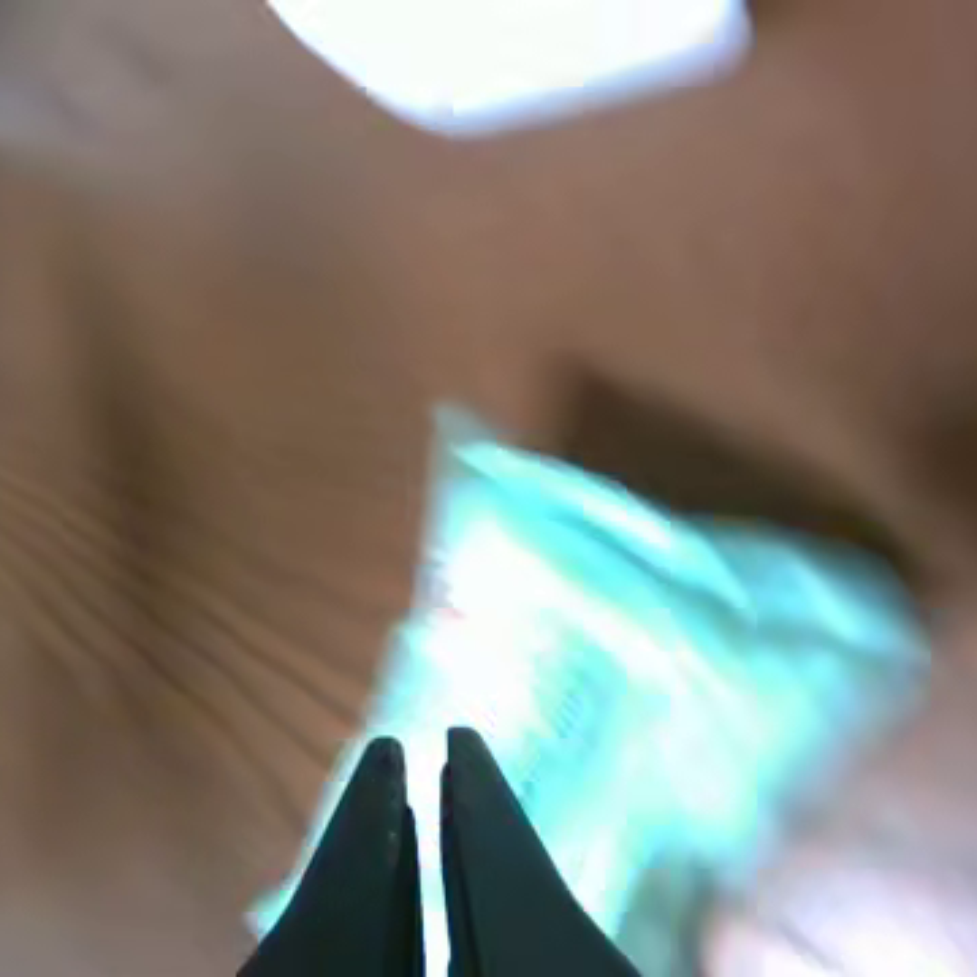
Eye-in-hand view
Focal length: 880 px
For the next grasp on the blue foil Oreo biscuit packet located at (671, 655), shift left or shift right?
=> I'd say right.
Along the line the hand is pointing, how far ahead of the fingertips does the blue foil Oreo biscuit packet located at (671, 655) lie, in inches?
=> Something like 2.2 in.
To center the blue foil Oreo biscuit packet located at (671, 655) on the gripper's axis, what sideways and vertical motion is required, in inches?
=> Go 1.8 in to the right and 0.8 in down.
